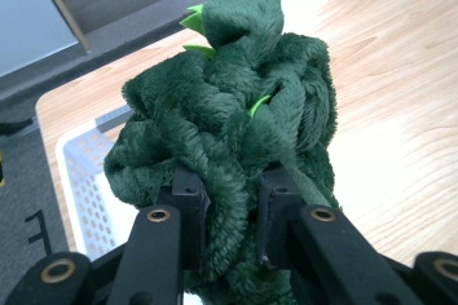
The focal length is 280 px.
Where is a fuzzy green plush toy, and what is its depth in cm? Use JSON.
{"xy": [232, 104], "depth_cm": 8.2}
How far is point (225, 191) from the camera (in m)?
0.085
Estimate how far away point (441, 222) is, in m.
0.270
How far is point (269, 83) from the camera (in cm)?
8.6
